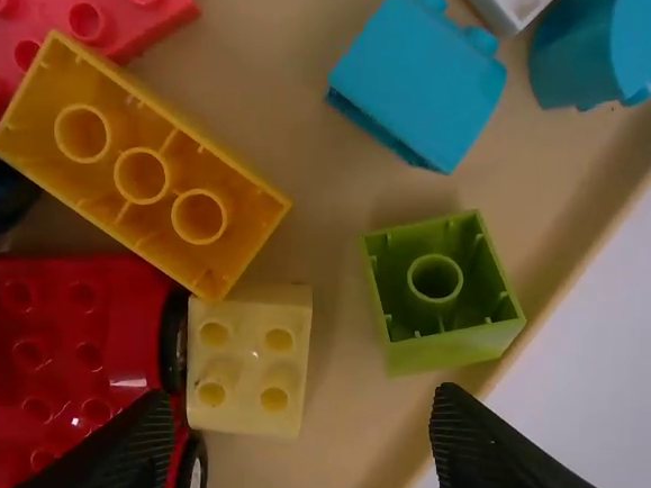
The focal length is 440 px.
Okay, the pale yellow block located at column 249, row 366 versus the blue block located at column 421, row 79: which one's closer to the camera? the blue block
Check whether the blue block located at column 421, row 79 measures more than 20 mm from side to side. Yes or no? yes
